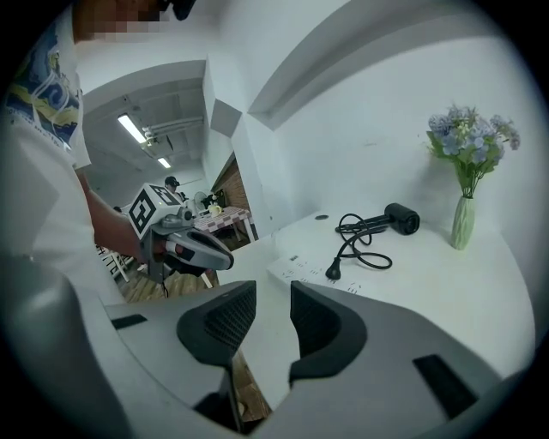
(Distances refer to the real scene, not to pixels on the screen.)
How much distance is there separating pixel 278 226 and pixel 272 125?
0.740 m

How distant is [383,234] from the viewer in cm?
33.7

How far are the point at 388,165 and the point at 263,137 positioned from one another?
753mm

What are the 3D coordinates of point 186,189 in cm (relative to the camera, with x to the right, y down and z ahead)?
(-358.4, -116.5, 462.8)

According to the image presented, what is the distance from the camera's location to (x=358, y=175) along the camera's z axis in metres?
0.477

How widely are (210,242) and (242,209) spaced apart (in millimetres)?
1443

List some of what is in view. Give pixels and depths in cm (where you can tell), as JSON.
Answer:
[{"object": "hair dryer", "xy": [400, 218]}, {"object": "plug", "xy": [332, 273], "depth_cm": 20.7}]

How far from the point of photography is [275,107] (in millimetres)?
716

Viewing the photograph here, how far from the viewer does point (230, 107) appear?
0.695 m

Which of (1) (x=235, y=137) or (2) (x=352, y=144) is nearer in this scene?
(2) (x=352, y=144)

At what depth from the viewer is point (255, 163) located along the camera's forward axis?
823mm

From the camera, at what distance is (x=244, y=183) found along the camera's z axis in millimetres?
1171

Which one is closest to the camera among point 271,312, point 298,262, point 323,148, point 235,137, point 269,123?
point 271,312

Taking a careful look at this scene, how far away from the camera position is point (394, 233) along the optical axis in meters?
0.321

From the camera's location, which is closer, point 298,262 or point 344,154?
point 298,262

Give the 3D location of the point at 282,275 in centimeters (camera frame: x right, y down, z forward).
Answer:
(1.7, 12.7, 26.8)

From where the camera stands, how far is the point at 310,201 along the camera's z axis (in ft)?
2.592

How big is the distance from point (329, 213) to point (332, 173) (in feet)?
0.669
